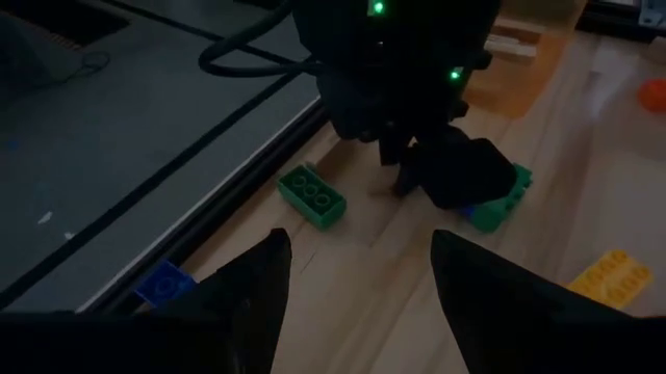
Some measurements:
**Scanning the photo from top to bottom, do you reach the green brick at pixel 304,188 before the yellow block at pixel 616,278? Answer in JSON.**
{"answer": "yes"}

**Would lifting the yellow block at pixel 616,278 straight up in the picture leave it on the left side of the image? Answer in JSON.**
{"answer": "no"}

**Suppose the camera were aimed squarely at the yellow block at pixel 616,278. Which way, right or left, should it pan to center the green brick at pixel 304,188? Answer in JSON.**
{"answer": "left"}

